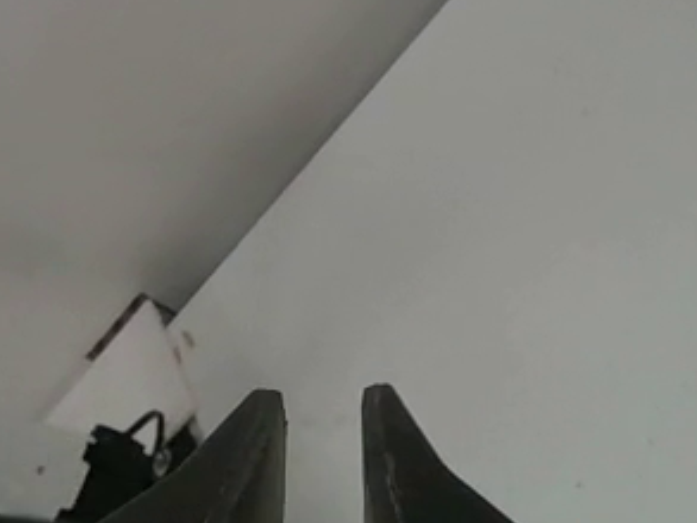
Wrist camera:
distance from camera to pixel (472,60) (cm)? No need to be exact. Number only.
80
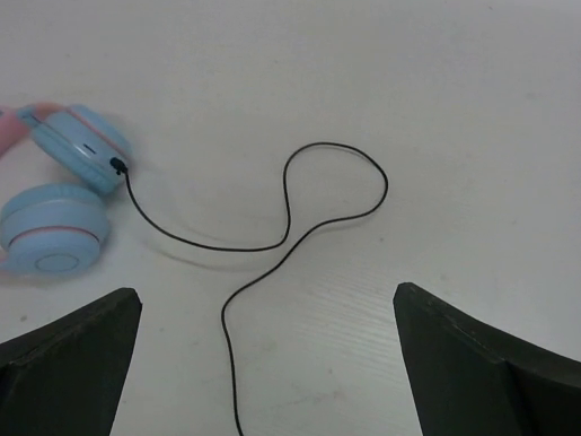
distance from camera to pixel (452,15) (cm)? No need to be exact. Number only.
48
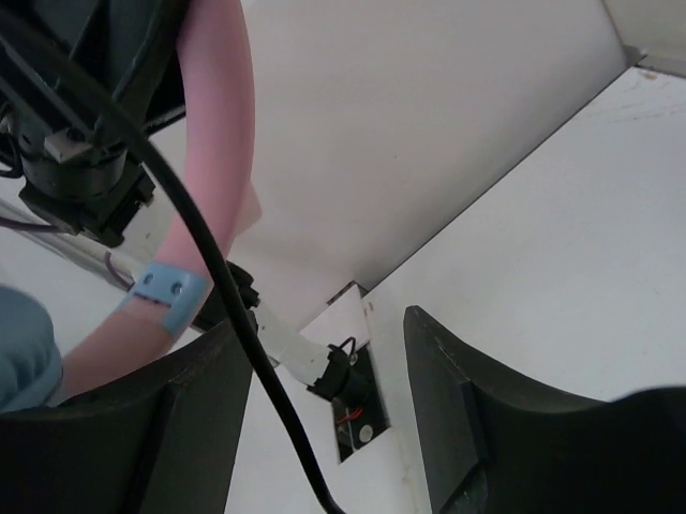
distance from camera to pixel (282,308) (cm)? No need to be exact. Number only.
105
